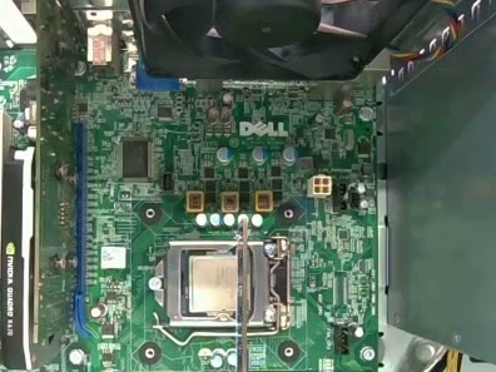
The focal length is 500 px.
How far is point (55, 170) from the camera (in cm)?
21.5
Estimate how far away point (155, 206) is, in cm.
26.9
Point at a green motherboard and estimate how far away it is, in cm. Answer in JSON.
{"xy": [147, 179], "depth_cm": 26.8}
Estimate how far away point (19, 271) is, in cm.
19.6
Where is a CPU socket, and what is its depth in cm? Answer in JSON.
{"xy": [197, 271], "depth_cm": 26.4}
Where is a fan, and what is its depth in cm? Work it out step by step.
Pixel: (228, 8)
Opposite edges: (132, 9), (418, 9)
Apparent size = 418 − 132 = 286 px
Real size ≈ 9.4 cm
Distance from the camera = focal length × real size ÷ apparent size = 500 × 9.4 ÷ 286 = 16.4 cm
